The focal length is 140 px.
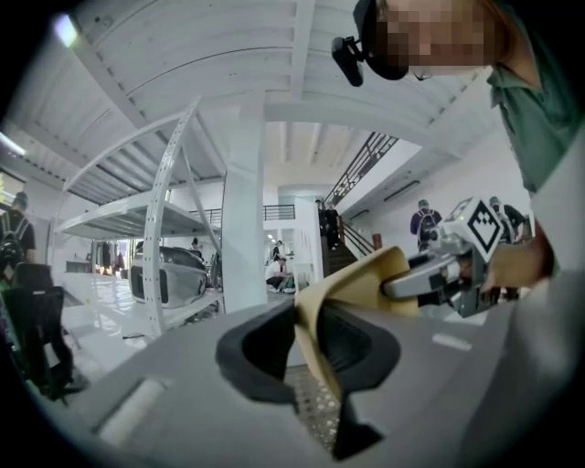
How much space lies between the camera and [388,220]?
3.85m

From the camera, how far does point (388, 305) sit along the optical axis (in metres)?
0.15

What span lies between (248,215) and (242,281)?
0.38 meters

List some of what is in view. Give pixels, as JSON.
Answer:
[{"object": "strap", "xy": [340, 290]}]

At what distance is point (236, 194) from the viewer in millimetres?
800

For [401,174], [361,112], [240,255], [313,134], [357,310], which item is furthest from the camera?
[313,134]

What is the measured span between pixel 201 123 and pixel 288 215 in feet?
18.70

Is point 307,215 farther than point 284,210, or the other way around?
point 284,210

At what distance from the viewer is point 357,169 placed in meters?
3.80

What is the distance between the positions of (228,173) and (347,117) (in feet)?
4.44

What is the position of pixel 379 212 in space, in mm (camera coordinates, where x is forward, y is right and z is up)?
(4200, 2769, 691)

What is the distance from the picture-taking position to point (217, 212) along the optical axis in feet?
18.11

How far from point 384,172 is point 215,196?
6365 millimetres

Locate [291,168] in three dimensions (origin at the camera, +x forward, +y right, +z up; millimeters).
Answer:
(6197, -275, 3065)

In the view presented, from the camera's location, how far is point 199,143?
0.60 m

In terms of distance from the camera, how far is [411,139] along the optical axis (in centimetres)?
133.3

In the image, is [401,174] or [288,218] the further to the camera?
[288,218]

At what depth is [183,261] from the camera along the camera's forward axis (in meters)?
0.51
